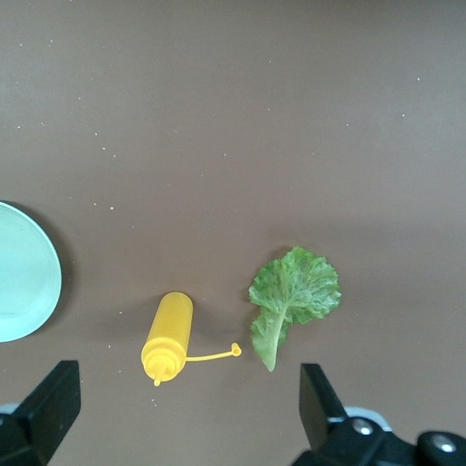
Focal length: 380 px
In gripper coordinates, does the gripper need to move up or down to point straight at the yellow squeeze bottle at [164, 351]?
down
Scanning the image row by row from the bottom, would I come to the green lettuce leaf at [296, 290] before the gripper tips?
no
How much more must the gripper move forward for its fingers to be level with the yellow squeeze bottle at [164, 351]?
~21.0 centimeters
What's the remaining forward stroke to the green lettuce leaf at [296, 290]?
~33.8 centimeters
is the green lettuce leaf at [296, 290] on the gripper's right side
yes
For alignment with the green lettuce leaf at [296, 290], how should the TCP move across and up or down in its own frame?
right 12.0 centimeters and down 5.6 centimeters
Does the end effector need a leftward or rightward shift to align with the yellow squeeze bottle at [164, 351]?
left
